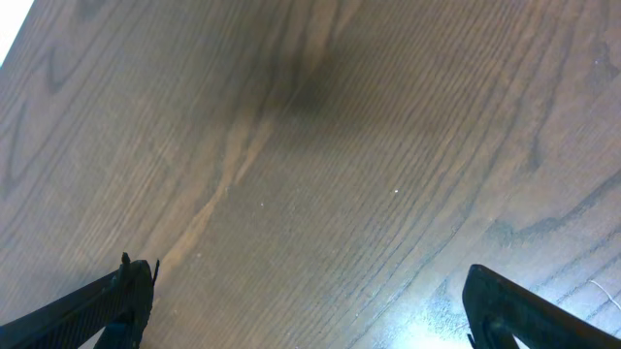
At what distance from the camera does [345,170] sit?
255 millimetres

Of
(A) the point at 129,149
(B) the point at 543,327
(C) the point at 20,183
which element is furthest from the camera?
(C) the point at 20,183

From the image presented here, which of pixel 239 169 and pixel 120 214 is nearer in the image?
pixel 239 169

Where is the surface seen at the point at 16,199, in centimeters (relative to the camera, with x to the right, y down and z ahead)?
(-34.4, 3.1, 36.9)

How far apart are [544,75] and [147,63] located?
1.131 ft

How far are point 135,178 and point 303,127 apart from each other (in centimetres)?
18.4

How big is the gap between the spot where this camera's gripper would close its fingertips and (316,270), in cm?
17.2

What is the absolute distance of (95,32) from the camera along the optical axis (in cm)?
34.1

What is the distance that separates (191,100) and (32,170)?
228 millimetres

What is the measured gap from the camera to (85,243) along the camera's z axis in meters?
0.336

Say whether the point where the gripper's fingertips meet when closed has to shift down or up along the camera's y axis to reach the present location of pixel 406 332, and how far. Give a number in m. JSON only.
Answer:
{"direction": "down", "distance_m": 0.087}

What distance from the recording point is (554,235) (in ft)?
0.697

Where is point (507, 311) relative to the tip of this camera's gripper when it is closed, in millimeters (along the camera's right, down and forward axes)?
(49, -1, -19)

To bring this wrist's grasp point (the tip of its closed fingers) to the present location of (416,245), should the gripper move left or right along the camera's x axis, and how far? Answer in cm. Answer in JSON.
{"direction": "right", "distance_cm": 8.3}

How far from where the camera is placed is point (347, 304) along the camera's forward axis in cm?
25.2

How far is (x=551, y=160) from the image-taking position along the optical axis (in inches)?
8.42

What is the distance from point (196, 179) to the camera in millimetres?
296

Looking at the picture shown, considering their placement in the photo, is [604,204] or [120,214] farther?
[120,214]

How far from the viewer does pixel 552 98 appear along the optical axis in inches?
8.45

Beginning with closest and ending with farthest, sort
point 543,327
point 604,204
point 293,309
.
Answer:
point 543,327 < point 604,204 < point 293,309

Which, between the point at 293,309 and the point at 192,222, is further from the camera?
the point at 192,222

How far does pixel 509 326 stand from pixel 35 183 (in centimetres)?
46.4

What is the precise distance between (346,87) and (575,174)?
0.562ft

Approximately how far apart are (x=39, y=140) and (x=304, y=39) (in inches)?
13.02

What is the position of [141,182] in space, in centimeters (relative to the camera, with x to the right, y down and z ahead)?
(-16.8, 1.0, 31.6)

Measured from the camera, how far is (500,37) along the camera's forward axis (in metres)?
0.225

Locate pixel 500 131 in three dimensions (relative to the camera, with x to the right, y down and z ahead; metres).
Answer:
(0.138, -0.030, 0.223)
